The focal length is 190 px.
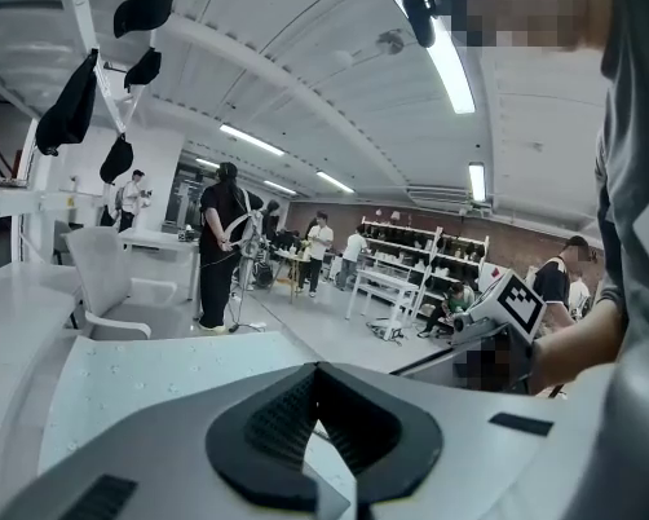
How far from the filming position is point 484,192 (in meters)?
2.538

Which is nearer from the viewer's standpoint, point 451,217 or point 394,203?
point 451,217

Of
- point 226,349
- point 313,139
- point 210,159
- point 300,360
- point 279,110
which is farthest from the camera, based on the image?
point 210,159

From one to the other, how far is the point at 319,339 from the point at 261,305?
0.979 m

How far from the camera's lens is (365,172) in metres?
4.272

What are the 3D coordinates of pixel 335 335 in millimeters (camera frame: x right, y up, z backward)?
(141, -933, -2313)

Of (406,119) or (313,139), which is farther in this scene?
(313,139)

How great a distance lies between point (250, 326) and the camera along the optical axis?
6.311 ft

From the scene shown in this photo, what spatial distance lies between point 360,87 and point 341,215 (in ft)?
11.045

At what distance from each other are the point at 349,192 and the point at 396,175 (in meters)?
1.323

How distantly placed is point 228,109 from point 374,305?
183.31 inches

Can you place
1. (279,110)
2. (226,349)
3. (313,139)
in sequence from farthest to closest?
(313,139)
(279,110)
(226,349)

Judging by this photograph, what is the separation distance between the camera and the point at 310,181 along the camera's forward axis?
5119 mm

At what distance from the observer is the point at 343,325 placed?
2.701m

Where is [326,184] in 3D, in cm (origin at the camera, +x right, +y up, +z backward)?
(6.4, 201.5, -501.2)

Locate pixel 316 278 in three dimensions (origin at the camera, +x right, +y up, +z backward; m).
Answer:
(-0.155, -0.353, -3.634)

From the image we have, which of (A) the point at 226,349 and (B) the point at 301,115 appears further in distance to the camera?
(B) the point at 301,115

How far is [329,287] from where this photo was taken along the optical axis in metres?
4.694

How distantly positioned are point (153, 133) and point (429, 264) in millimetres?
6715

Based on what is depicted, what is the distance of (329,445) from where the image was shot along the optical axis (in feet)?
1.031

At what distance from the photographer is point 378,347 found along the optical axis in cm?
227.0

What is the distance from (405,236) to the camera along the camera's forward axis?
4.309 m

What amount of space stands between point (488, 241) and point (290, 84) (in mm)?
4117
